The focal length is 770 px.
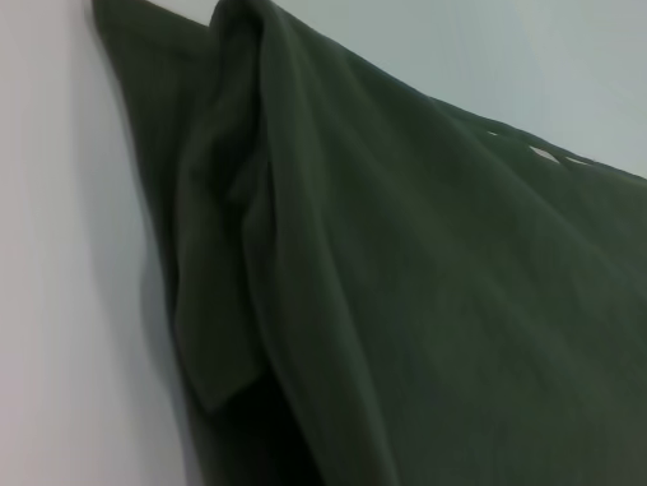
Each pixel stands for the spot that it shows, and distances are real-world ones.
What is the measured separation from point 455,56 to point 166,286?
0.282 metres

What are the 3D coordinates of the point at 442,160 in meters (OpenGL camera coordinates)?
(0.054, 0.038, -0.349)

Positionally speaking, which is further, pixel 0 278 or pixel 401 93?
pixel 401 93

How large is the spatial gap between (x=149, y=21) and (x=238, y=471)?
16.7 centimetres

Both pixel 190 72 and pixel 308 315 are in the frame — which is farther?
pixel 190 72

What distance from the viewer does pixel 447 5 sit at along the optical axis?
48.8 centimetres

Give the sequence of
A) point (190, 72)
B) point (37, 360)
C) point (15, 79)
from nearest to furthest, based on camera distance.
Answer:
point (37, 360) < point (15, 79) < point (190, 72)

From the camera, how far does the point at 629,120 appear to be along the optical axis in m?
0.583

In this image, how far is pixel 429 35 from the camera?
44.6 centimetres

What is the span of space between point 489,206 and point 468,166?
0.021 metres

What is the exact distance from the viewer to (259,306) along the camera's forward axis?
233 mm

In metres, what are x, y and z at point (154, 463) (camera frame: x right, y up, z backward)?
(-0.042, -0.055, -0.197)

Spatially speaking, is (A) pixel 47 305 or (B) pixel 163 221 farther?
(B) pixel 163 221

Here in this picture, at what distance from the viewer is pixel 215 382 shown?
0.217 meters

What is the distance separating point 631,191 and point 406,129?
0.211m

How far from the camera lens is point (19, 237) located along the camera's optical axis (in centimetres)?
21.0

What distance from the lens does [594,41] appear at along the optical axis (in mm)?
641

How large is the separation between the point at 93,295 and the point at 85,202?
31 mm

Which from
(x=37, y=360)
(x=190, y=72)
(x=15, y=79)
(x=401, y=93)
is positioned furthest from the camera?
(x=401, y=93)

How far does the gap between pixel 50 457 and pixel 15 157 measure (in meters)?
0.088

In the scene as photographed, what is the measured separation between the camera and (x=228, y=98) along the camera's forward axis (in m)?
0.274

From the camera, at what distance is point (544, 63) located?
53.9cm

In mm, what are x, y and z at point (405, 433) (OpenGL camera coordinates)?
(25, -58, -238)
